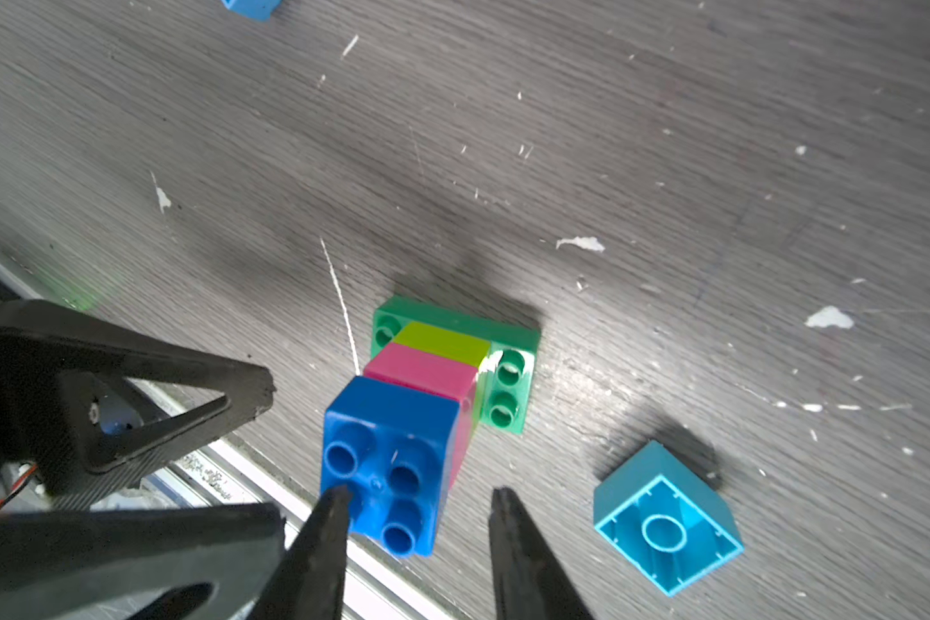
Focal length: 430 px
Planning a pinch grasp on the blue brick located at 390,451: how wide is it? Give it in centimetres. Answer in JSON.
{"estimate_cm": 3.4}
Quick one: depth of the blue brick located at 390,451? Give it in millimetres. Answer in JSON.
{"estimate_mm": 111}
